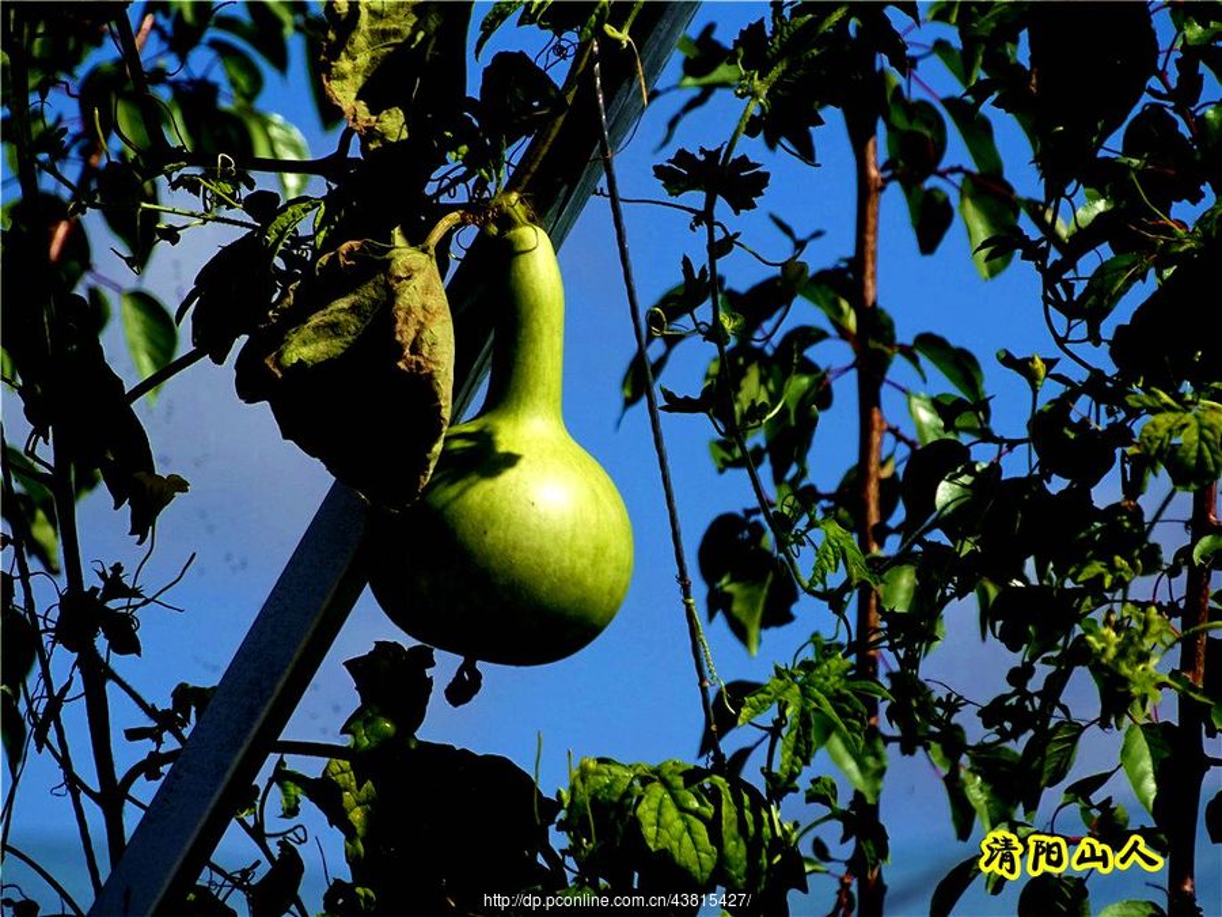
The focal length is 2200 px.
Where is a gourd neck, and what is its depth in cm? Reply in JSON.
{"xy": [528, 329], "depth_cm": 134.4}
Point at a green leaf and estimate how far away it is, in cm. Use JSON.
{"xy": [678, 822], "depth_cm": 132.7}
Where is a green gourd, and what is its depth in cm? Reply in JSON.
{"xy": [512, 497], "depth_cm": 127.1}
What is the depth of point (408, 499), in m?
1.250
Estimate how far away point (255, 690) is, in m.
1.342
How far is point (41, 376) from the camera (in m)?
1.441
